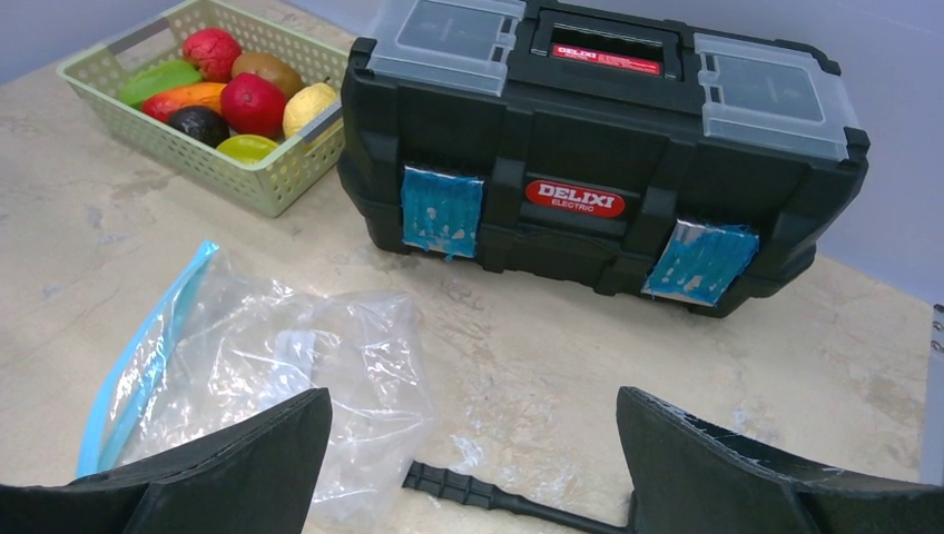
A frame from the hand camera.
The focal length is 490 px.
The straight-line distance between the gripper tips and the basket at x=267, y=184 is 42 cm.
